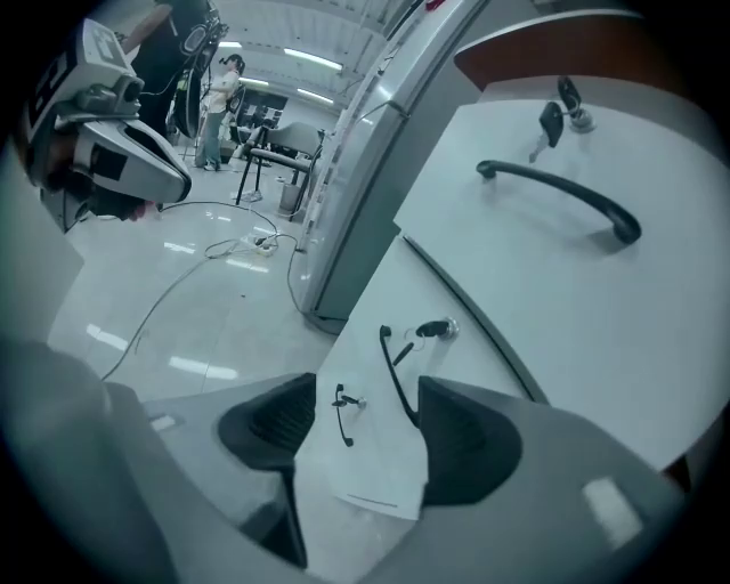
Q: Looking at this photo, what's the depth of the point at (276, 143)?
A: It's about 1105 millimetres away.
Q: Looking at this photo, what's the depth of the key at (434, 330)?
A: It's about 127 millimetres away.
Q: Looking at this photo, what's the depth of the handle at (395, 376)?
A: It's about 163 millimetres away.
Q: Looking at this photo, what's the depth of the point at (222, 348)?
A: It's about 405 millimetres away.
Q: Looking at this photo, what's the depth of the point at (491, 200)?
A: It's about 102 millimetres away.
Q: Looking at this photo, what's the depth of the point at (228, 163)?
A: It's about 2254 millimetres away.
